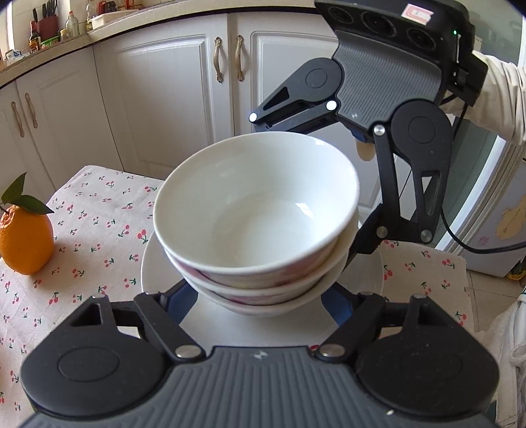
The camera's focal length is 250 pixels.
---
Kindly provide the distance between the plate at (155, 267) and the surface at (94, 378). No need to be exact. 5 inches
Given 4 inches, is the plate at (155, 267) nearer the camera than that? No
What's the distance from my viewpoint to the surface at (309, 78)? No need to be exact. 6 inches
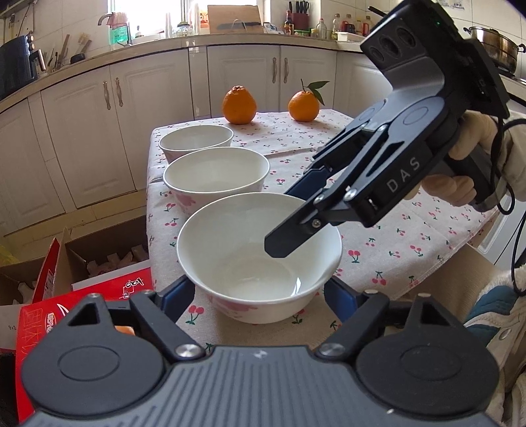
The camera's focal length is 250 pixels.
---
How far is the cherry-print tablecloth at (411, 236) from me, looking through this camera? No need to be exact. 10 inches
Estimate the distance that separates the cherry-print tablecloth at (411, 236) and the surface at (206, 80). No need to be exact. 45 inches
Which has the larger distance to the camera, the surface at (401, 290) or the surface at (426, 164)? The surface at (401, 290)
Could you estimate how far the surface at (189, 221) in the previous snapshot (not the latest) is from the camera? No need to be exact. 5 inches
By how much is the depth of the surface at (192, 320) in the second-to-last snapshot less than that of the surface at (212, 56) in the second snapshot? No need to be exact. 30 inches
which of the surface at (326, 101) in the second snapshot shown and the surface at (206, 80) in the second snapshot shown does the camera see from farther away The surface at (326, 101) in the second snapshot shown
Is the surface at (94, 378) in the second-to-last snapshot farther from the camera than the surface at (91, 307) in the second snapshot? No
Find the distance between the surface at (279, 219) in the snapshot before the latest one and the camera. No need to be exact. 6 inches
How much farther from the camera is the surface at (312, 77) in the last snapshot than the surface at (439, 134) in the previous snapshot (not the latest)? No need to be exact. 43 inches
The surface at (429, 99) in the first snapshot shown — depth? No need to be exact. 4 inches
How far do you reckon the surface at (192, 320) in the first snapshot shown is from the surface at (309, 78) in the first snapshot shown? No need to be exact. 8 inches
